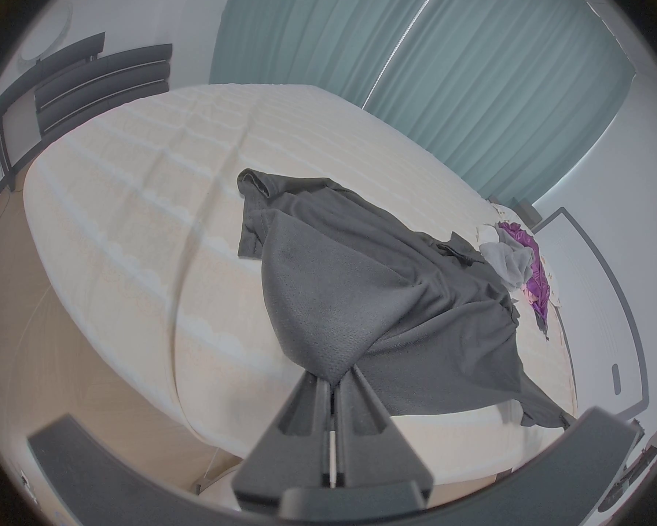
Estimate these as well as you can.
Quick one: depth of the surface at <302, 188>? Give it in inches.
approximately 10.0 in
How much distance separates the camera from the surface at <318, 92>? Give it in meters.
approximately 0.842 m
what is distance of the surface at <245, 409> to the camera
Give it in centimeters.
approximately 11.1 cm
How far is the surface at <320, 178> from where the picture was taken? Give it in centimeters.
approximately 28.0 cm
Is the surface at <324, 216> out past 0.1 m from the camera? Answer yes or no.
yes
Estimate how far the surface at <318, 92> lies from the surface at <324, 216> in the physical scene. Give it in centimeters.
approximately 107.6 cm
